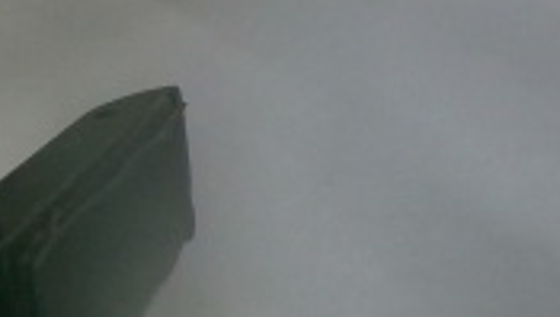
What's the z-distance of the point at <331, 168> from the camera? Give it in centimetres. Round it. 16
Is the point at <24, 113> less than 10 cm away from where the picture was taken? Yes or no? no
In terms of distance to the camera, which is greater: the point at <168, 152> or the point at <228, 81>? point at <228, 81>
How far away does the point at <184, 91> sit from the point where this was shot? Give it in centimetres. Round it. 18
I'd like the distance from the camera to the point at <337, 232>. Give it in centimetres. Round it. 15
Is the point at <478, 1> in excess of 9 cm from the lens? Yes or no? yes
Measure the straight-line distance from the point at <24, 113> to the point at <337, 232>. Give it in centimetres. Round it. 9
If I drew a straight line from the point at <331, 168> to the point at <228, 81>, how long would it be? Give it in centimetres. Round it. 4
